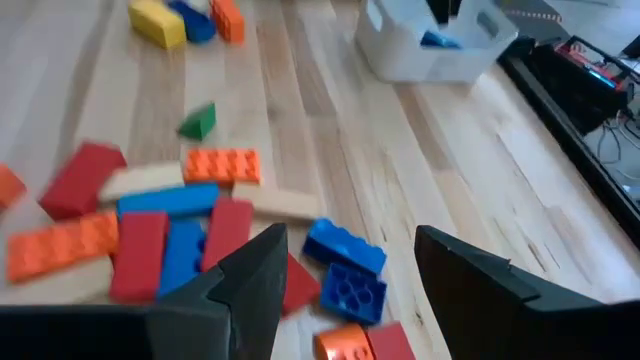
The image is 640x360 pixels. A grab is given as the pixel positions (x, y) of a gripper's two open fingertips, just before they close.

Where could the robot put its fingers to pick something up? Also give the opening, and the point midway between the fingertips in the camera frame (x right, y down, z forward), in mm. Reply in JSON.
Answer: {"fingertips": [[179, 109], [219, 143]], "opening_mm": 60, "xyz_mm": [-125, -56, 323]}

